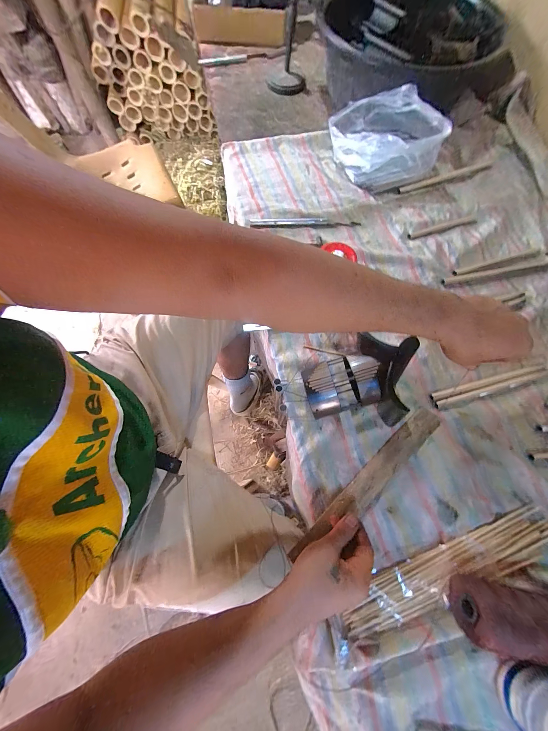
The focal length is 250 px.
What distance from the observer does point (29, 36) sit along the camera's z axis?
104.8 centimetres

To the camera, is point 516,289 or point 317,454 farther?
point 516,289

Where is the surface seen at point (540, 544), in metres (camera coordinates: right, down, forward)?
(0.367, 0.247, 0.340)

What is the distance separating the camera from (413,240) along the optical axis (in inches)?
20.46

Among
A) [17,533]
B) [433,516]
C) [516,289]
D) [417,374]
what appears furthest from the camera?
[516,289]

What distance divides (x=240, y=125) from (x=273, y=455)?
0.987m

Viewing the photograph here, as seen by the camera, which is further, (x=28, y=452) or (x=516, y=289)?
(x=516, y=289)

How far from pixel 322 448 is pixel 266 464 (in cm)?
54.2

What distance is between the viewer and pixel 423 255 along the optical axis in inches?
19.68

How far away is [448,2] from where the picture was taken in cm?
51.5

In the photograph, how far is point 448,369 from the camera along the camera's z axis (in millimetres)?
427

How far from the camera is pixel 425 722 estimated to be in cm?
29.1

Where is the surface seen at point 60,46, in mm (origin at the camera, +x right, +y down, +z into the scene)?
(-938, -1405, 1085)

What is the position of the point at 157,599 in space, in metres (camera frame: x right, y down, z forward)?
(-0.171, 0.342, 0.361)

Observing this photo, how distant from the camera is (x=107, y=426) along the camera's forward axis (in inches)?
10.25

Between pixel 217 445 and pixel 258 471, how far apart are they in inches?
6.85

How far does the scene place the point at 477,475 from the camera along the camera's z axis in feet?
1.226

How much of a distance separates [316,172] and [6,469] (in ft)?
2.404

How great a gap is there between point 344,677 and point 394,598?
0.110 meters

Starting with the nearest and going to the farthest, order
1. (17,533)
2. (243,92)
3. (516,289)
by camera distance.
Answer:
(17,533), (516,289), (243,92)

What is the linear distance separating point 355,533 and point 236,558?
184 mm

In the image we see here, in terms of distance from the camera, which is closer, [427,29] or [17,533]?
[17,533]

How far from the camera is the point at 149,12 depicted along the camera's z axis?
86.6cm
